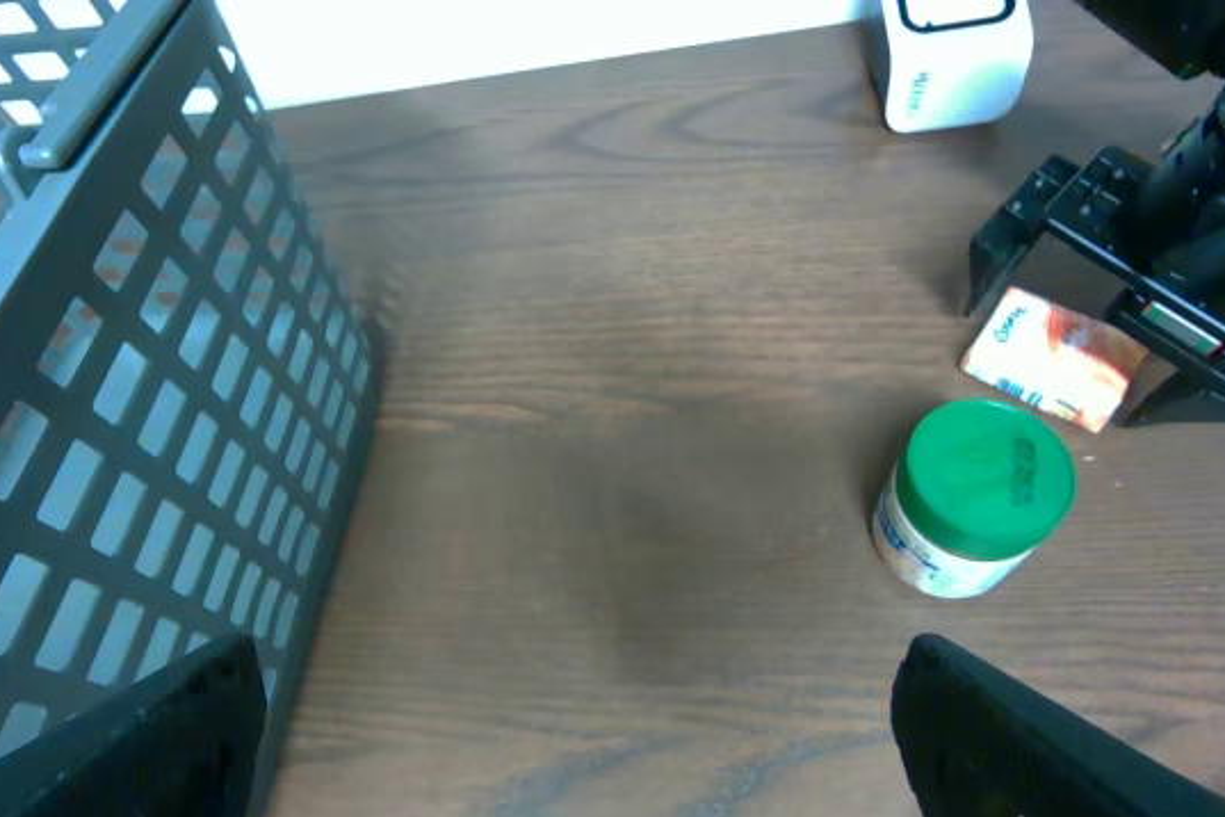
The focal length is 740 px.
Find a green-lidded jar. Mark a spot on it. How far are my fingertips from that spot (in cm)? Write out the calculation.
Where the fingertips would meet: pixel (565, 673), depth ≈ 9.5 cm
Green-lidded jar: pixel (975, 500), depth ≈ 29.6 cm
Ahead = object depth - fingertip depth = 29.6 - 9.5 = 20.1 cm
Right of the fingertips ≈ 16.3 cm
Down from the fingertips ≈ 0.2 cm
Distance = √(ahead² + right² + down²) = √(20.1² + 16.3² + 0.2²) = 25.9 cm
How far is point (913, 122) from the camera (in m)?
0.507
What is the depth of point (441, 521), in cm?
42.9
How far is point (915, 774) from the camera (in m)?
0.091
